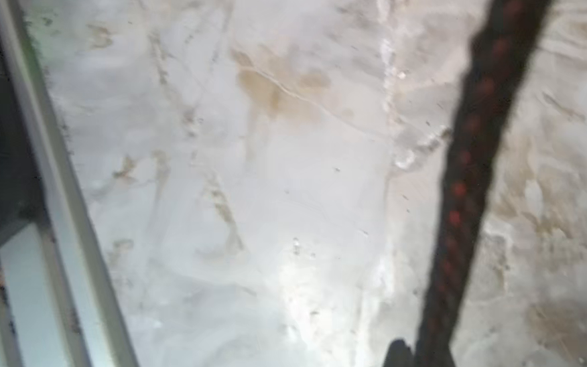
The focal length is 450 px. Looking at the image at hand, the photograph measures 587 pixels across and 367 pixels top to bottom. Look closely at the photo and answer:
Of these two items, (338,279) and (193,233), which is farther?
(193,233)

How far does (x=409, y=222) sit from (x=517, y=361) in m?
0.060

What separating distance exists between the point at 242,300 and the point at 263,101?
3.22 inches

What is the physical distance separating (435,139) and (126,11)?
19.1cm

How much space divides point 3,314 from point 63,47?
0.129 m

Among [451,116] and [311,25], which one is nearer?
[451,116]

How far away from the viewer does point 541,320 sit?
152 mm

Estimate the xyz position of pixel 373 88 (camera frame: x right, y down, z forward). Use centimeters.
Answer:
(3.6, -4.0, 19.8)

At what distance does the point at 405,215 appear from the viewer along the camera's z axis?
18.1 centimetres

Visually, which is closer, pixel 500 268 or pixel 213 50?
pixel 500 268

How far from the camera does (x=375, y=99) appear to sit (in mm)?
196

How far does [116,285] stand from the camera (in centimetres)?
23.8

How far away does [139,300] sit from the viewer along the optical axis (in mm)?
231

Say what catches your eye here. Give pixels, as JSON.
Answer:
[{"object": "black-and-red cable", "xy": [480, 96]}]

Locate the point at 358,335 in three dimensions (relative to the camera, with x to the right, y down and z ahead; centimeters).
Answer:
(2.7, 5.3, 18.2)

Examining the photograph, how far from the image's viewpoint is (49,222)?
0.869ft

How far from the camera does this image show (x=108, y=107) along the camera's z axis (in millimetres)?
264

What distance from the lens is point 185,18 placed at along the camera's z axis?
0.255m
